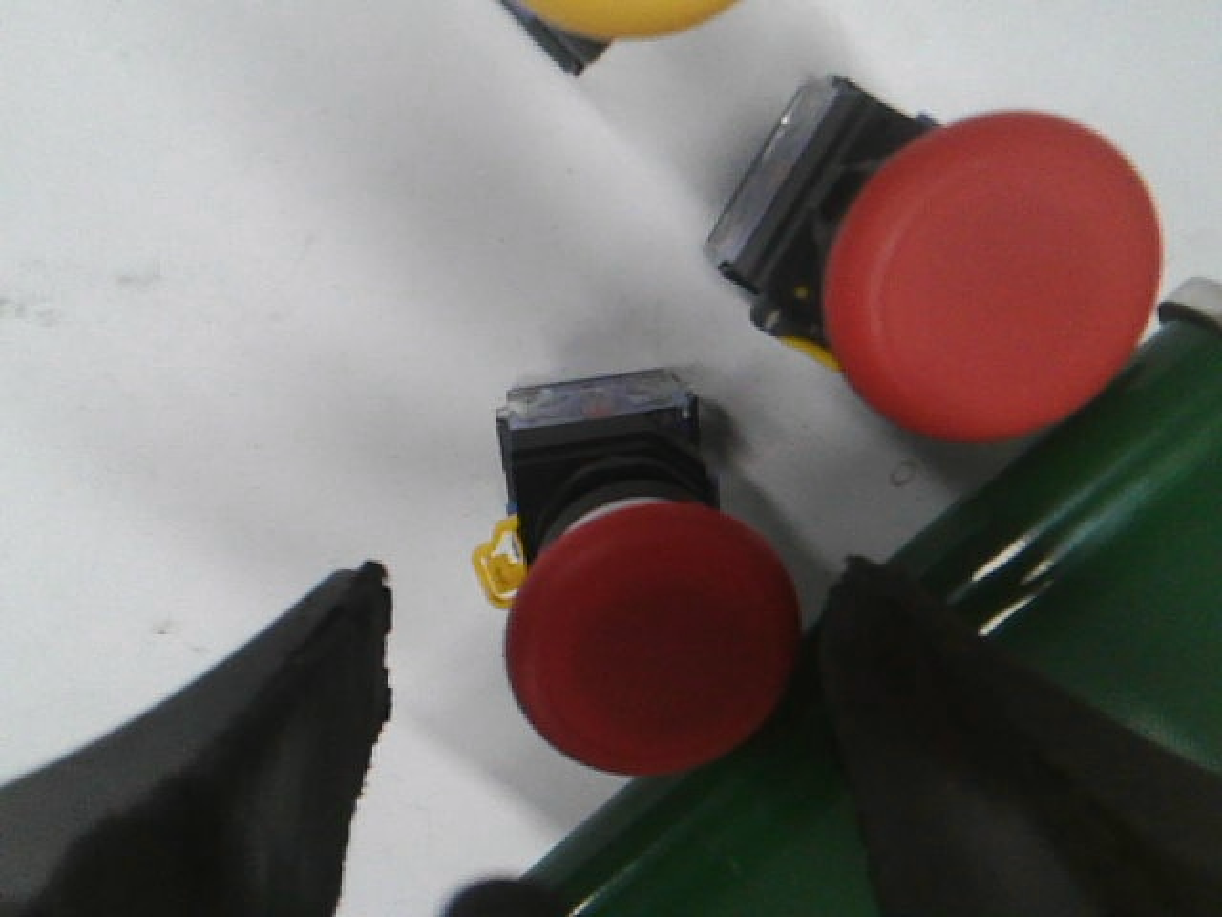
Distance of the red button near (995, 266) from the lens, in mm? Digits only.
106

Please work out how wide the red button near (995, 266) is. (in mm) Digits only.
38

